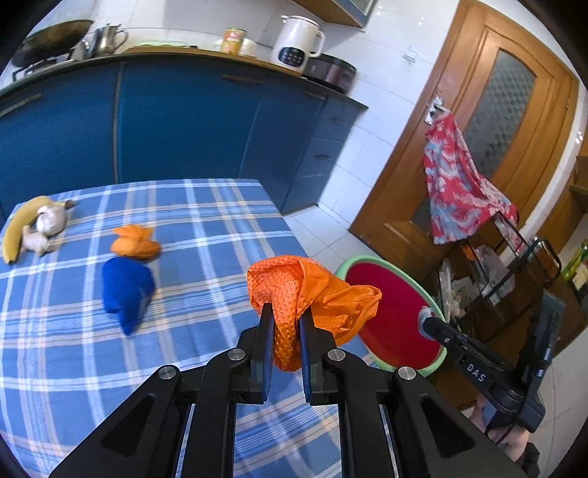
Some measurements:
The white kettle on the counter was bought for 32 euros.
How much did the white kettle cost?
The white kettle cost 32 euros.
Please report the distance between the lens and the red cloth at x=459, y=191.
Maybe 29.8 in.
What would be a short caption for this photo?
Gripper working in a kitchen
Give me the depth of point x=195, y=239.
11.2 in or so.
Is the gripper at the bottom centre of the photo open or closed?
It looks open
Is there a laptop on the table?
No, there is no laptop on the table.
What depth would a depth sensor at the camera report for point x=314, y=231?
Close to 54.5 in.
Distance of the crumpled orange plastic bag at x=312, y=293 from the lens?
Approximately 4.6 in.
